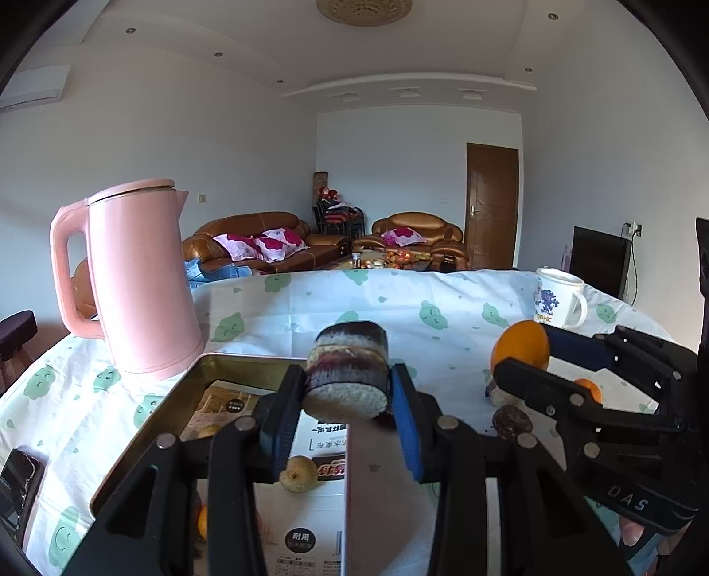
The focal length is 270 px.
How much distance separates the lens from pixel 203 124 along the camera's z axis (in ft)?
7.08

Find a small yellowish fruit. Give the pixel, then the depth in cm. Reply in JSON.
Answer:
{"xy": [298, 474], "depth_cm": 14.8}

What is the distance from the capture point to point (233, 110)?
2.46 m

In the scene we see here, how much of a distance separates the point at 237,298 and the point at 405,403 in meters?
0.37

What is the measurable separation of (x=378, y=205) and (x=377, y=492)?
453.3 cm

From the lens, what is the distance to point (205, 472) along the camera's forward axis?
0.203ft

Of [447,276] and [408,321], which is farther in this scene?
[447,276]

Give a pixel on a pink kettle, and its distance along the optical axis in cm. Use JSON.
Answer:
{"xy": [142, 279], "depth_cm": 23.1}

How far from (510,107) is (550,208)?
198.4 centimetres

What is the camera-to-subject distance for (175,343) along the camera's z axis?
0.28 metres

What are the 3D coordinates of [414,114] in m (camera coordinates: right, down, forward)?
(1.108, -3.118, 3.577)

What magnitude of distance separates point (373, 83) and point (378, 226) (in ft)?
7.31

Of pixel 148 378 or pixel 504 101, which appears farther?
pixel 504 101

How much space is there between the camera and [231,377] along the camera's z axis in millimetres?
252

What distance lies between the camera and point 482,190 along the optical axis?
143.68 inches

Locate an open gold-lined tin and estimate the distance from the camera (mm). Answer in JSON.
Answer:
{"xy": [195, 381], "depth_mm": 222}

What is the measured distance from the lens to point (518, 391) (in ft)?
0.36

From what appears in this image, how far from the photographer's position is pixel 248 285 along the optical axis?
42.2cm

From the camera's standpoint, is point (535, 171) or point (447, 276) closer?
point (447, 276)

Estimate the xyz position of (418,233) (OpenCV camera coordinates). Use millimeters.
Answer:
(982, -958, 3570)
